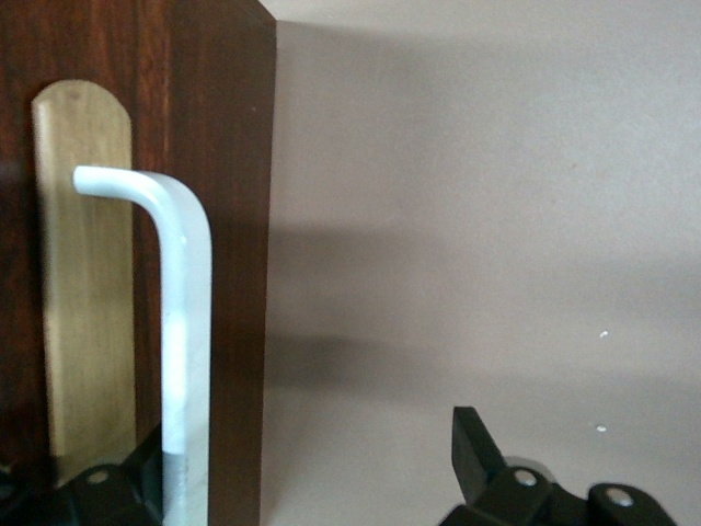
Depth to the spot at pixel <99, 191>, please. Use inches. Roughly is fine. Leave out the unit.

5

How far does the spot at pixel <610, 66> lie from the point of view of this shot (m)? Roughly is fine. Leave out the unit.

0.21

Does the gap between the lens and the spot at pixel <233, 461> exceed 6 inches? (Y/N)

Y.

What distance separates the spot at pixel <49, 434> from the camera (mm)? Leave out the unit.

125

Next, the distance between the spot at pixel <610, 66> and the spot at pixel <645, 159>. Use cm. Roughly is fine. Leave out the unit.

5

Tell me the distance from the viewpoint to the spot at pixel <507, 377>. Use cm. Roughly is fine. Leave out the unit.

25

